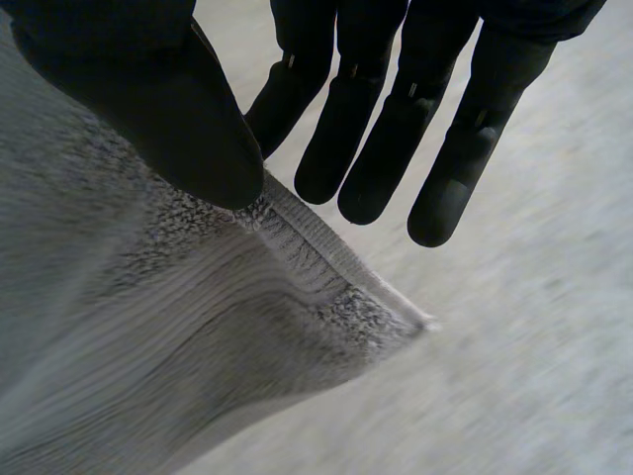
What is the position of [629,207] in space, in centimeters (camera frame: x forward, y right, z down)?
(69.3, 56.8, -4.8)

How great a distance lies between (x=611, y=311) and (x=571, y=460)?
24.6 cm

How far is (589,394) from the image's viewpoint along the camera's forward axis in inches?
23.54

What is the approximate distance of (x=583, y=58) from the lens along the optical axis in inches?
29.55

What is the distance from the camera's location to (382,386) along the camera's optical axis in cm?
54.0

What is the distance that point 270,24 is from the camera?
2.078 feet

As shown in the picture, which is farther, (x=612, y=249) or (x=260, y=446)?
(x=612, y=249)

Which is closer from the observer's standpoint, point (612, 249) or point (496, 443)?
point (496, 443)

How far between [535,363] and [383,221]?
0.32 meters

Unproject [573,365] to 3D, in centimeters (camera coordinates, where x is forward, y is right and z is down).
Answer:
(60.3, 40.7, 20.5)

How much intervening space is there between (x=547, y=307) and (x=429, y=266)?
0.687 feet

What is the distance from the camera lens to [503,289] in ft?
2.00

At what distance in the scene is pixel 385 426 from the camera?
0.53 metres

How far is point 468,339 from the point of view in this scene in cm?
57.9

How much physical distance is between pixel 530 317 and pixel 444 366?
170mm

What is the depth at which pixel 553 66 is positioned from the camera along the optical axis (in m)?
0.73
